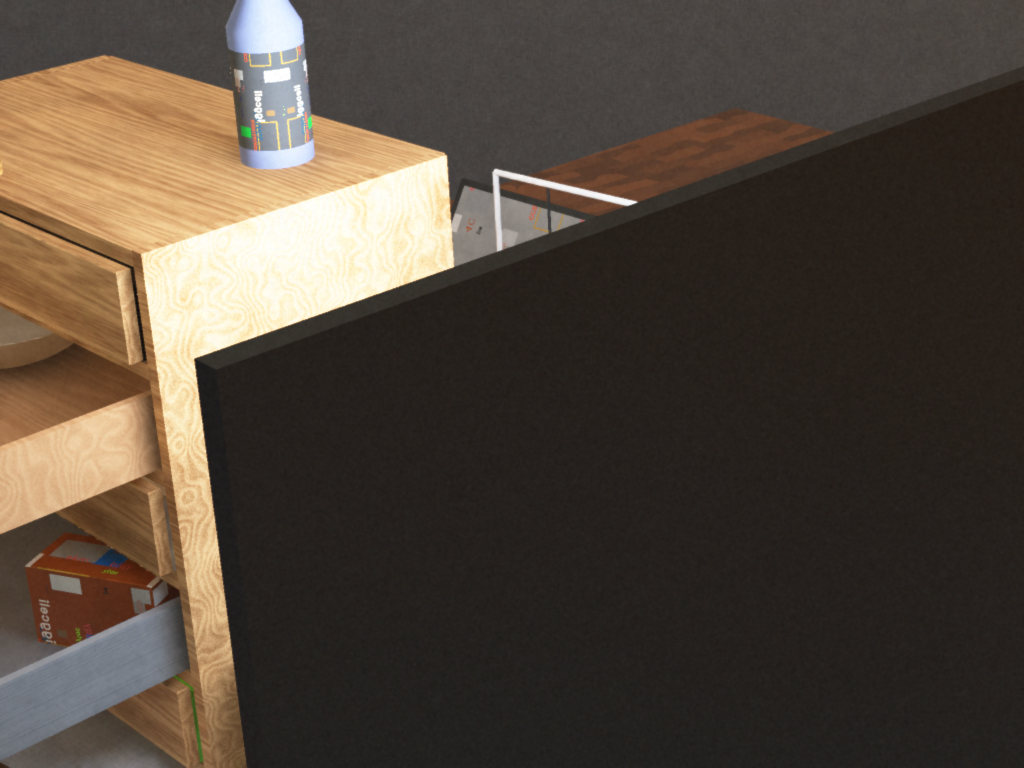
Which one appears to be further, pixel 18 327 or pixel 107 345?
pixel 18 327

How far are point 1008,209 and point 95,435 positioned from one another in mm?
680

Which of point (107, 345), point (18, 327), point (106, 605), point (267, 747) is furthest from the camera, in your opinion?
point (18, 327)

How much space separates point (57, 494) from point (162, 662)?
0.188 metres

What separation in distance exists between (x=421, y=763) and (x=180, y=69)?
3.347 meters

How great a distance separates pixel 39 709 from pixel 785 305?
648 millimetres

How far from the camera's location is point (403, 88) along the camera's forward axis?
169.55 inches

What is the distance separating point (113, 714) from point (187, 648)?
0.586ft

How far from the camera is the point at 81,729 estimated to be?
1639mm

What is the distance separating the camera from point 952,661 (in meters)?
1.477

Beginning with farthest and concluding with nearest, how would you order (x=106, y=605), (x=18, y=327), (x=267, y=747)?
(x=18, y=327), (x=106, y=605), (x=267, y=747)

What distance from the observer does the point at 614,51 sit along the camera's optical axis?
430.7 centimetres

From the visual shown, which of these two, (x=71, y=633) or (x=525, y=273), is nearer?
(x=525, y=273)

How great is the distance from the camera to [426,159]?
1.530m

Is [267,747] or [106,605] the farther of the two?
[106,605]

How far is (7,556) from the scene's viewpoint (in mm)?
1706

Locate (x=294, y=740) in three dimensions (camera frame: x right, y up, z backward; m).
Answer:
(-0.118, -0.194, -1.037)

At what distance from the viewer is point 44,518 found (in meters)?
1.768

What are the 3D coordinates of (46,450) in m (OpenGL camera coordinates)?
(-0.337, -0.048, -1.378)

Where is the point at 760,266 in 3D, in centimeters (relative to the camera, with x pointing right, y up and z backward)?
(15.4, 7.3, -118.4)

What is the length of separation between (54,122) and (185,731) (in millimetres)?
549

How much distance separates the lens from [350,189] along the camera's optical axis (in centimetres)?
147.8

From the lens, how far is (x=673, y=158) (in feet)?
9.807
